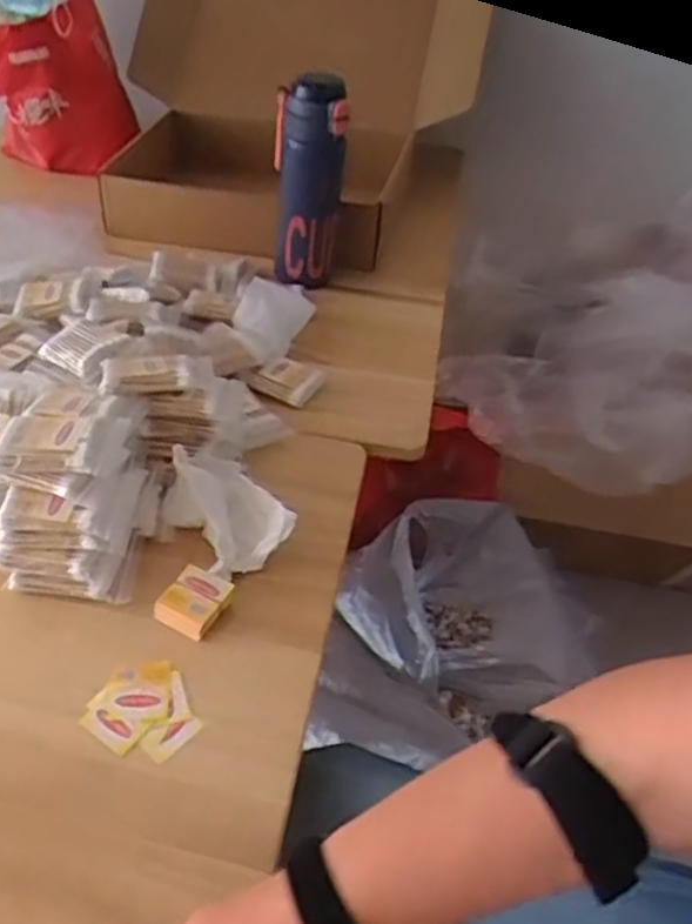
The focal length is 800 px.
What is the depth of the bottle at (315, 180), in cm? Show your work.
Opposite edges: (315, 72), (301, 285)
Real size ~ 24.4 cm
Apparent size = sqrt((315 - 301)**2 + (285 - 72)**2) = 213 px
Depth = focal length * real size / apparent size = 800 * 24.4 / 213 = 91.6 cm
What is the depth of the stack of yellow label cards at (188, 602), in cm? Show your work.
Opposite edges: (215, 575), (172, 629)
Real size ~ 5.1 cm
Apparent size = sqrt((215 - 172)**2 + (629 - 575)**2) = 69 px
Depth = focal length * real size / apparent size = 800 * 5.1 / 69 = 59.1 cm
